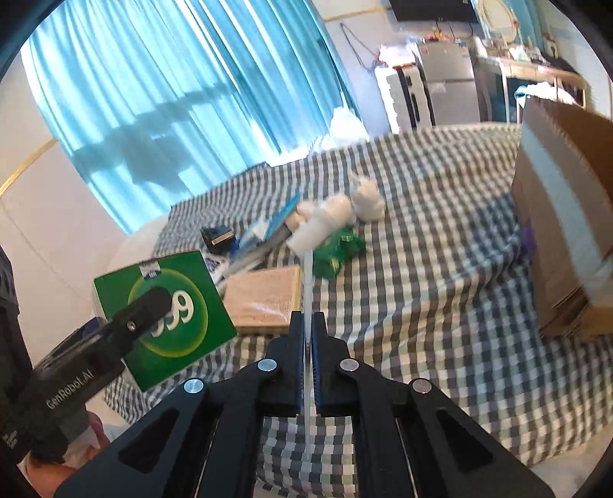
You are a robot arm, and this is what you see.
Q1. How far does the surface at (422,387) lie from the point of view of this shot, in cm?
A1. Roughly 6.1 centimeters from the viewpoint.

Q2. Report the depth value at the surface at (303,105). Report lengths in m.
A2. Maybe 1.760 meters.

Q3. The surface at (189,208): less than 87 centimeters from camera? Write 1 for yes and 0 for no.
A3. 1

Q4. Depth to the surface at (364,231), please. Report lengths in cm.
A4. 30.9 centimeters from the camera.

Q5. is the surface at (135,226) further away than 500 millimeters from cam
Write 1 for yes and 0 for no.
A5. 1

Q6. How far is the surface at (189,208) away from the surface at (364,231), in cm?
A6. Best guess: 49.2 centimeters.

